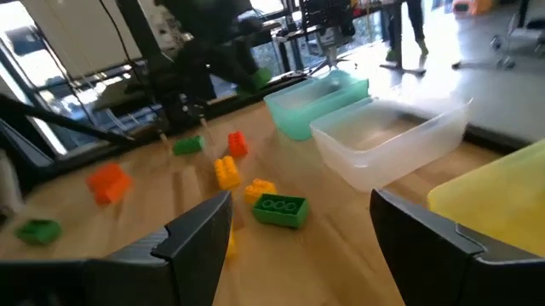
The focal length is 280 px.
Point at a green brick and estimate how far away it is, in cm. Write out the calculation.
Location: (281, 211)
Endpoints: (253, 207), (307, 213)
Size in the image = sqrt((307 - 253)^2 + (213 - 207)^2) = 54 px
True size ≈ 6.9 cm
Distance = focal length * true size / size in the image = 280 * 6.9 / 54 = 35.8 cm
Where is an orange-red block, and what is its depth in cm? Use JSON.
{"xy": [237, 140], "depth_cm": 53.5}
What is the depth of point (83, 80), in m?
2.785
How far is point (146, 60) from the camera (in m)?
0.657
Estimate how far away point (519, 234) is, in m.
0.250
